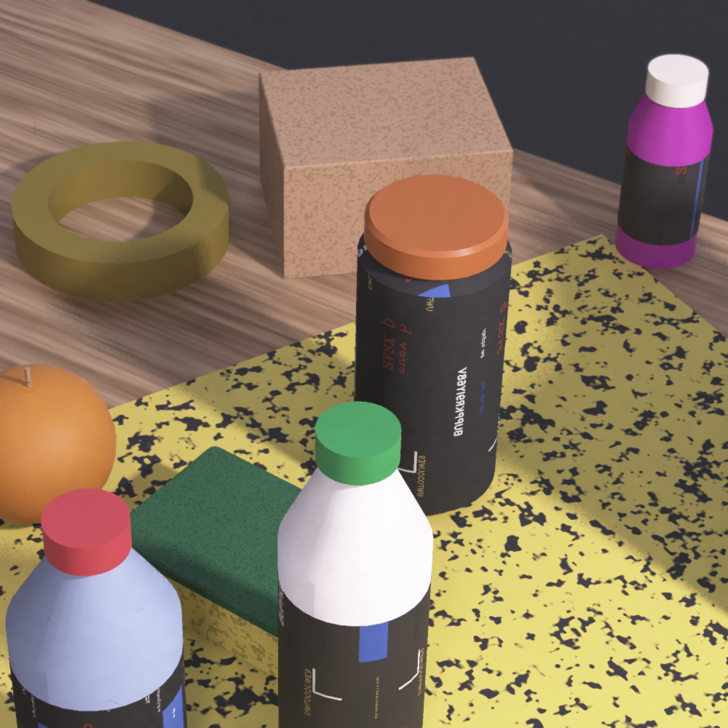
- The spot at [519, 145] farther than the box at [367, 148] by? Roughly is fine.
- 1246 mm
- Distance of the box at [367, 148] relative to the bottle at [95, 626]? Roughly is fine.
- 406 mm
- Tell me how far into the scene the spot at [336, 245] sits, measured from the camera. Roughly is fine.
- 1075 mm
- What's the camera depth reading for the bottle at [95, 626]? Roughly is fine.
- 714 mm
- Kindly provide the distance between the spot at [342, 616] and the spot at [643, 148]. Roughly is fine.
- 398 mm
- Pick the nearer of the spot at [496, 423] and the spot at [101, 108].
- The spot at [496, 423]
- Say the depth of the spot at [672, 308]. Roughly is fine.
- 1069 mm
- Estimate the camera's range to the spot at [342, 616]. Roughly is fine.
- 746 mm
